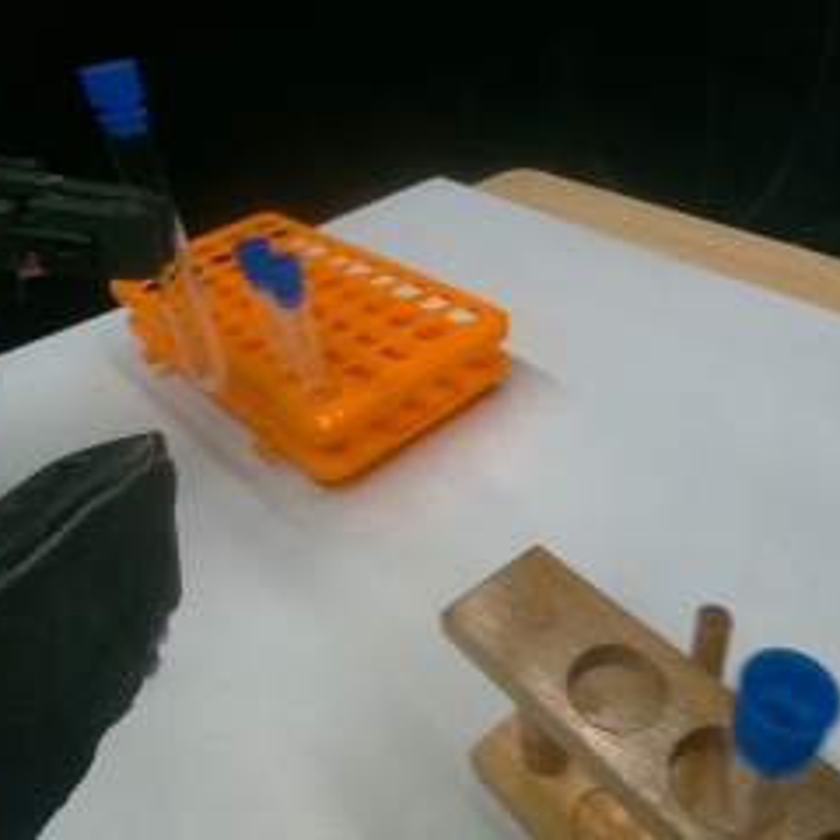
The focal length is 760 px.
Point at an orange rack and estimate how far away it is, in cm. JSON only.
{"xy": [414, 334], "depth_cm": 38.2}
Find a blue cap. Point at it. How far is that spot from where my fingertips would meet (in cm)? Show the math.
Where the fingertips would meet: at (527, 463), depth: about 11.2 cm
Blue cap: at (785, 712), depth: about 12.4 cm
Forward = object depth - fingertip depth = 12.4 - 11.2 = 1.2 cm
Right of the fingertips: about 4.3 cm
Down from the fingertips: about 4.2 cm
Total distance = sqrt(forward^2 + right^2 + down^2) = sqrt(1.2^2 + 4.3^2 + 4.2^2) = 6.1 cm
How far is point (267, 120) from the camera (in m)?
1.268
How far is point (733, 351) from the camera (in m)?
0.419
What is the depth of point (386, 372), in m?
0.357
